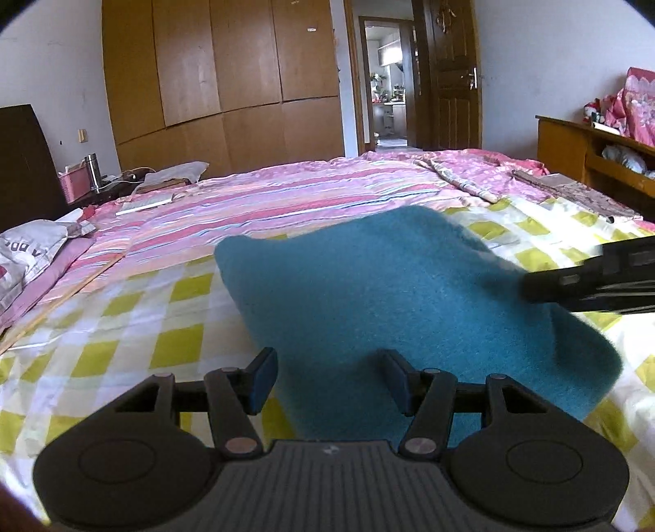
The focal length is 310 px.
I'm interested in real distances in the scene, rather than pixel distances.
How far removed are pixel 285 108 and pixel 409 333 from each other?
210.9cm

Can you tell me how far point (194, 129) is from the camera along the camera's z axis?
1.757 metres

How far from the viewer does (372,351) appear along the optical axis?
162 millimetres

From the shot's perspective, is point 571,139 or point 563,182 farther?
point 571,139

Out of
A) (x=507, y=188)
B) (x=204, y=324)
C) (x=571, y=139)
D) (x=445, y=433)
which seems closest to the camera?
(x=445, y=433)

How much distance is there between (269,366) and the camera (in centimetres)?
12.6

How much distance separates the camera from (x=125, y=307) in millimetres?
345

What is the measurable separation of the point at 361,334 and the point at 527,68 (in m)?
2.380

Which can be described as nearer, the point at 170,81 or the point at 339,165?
the point at 339,165

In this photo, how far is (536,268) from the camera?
0.328m

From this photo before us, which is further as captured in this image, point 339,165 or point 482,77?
point 482,77

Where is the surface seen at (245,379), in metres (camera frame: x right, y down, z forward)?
(-0.030, 0.034, 0.104)

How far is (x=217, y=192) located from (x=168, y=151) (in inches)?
55.65

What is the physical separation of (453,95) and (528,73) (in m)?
0.798

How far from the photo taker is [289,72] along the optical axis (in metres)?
1.707

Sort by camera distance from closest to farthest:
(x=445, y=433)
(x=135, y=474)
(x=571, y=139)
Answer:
(x=135, y=474) < (x=445, y=433) < (x=571, y=139)

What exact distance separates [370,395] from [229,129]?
6.994ft

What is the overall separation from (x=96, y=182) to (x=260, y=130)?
1172mm

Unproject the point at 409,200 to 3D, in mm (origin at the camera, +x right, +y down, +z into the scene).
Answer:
(163, -172, 596)

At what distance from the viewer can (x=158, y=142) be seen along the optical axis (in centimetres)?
172.7

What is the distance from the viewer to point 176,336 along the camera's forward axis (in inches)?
11.42

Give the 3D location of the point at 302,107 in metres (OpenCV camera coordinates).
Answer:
(-0.190, -1.227, 1.866)

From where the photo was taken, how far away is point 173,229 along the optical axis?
0.626m
